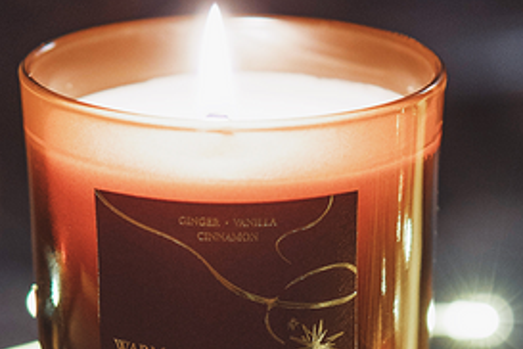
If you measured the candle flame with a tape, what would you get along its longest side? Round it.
about 2 centimetres

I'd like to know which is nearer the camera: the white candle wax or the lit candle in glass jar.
the lit candle in glass jar

